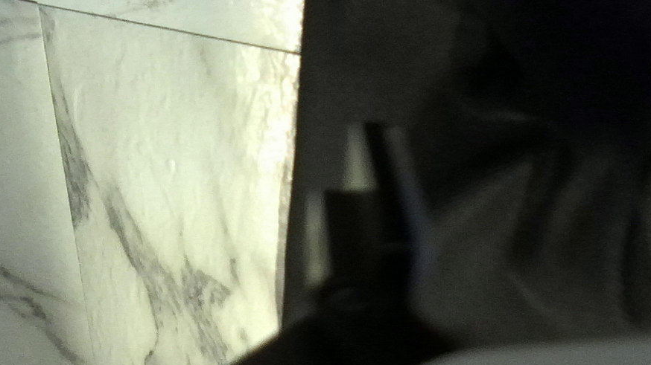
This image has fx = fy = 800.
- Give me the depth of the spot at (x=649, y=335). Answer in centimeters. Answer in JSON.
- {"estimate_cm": 19.4}
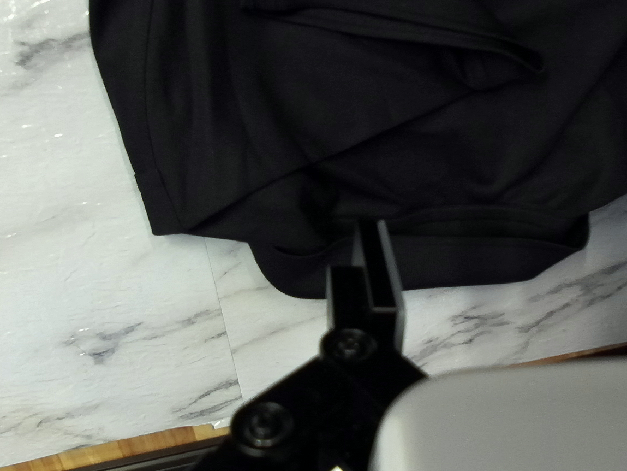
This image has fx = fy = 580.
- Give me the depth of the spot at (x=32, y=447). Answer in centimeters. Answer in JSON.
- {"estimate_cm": 36.9}
